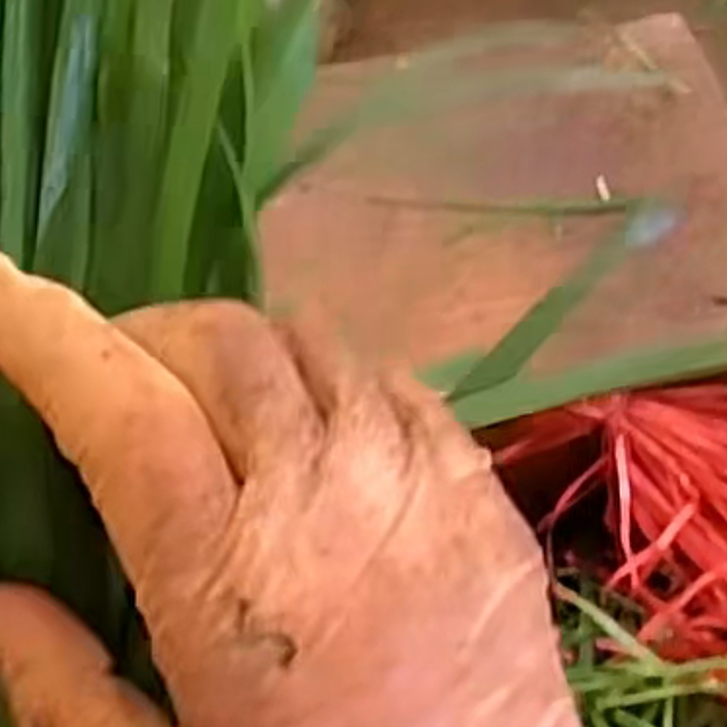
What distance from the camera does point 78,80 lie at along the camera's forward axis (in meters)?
0.24

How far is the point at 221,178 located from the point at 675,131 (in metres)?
0.62

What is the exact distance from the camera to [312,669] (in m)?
0.18

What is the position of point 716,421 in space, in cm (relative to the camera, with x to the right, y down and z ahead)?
(21.5, 3.6, 72.9)

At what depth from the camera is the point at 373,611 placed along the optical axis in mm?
189

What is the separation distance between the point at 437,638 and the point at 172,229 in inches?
3.75

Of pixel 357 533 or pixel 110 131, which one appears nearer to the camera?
pixel 357 533

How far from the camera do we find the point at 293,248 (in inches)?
29.67

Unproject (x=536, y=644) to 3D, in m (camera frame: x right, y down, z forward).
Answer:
(0.031, 0.050, 0.217)

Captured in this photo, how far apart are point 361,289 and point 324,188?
0.08 m

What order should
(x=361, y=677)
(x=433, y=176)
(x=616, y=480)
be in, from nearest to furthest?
1. (x=361, y=677)
2. (x=616, y=480)
3. (x=433, y=176)

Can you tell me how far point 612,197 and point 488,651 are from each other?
1.991 feet

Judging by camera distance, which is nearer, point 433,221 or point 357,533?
point 357,533

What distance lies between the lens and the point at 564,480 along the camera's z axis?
28.78 inches

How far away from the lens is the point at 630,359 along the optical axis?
2.315 feet

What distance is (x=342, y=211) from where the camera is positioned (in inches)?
30.60

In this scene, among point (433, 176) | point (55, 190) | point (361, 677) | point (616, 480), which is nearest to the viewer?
point (361, 677)

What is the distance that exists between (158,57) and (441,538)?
10.9 cm

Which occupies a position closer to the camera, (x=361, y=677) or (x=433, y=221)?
(x=361, y=677)

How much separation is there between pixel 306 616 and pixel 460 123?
0.67m

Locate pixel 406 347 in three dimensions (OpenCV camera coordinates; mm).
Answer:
(25, -9, 716)

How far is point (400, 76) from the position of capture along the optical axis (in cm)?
84.8

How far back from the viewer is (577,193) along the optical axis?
0.78 m
